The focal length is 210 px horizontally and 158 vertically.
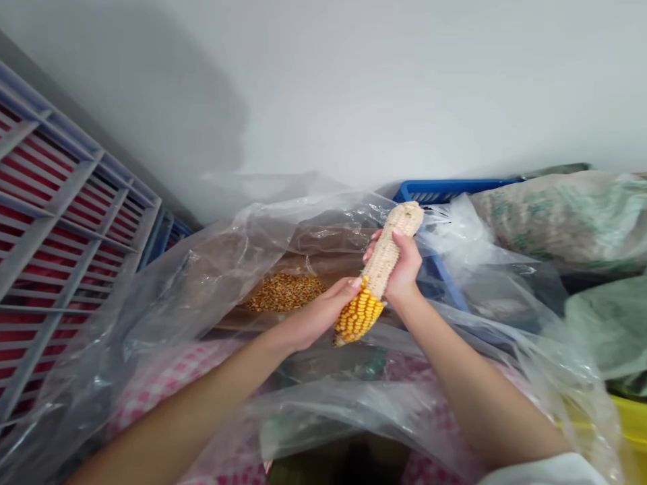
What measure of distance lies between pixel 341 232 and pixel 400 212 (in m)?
0.205

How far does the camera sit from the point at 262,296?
0.694 meters

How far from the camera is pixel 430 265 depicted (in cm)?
38.4

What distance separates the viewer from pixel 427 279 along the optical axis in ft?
1.241

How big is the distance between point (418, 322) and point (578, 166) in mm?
677

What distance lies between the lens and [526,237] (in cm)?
39.0

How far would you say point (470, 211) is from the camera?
452 mm

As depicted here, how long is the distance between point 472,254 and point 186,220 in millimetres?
742

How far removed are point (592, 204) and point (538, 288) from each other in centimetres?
20.7

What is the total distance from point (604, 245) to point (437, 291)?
0.266 meters

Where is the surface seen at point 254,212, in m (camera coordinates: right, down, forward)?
(-0.083, -0.049, 0.262)

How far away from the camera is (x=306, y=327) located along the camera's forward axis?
20.5 centimetres

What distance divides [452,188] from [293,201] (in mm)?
472

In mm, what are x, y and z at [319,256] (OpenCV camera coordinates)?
(-11, 56, 638)

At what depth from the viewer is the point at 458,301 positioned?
0.336m

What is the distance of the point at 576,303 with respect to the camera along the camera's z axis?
0.930ft

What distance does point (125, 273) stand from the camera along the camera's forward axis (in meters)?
0.329

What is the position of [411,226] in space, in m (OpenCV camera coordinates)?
(0.103, -0.024, 0.239)
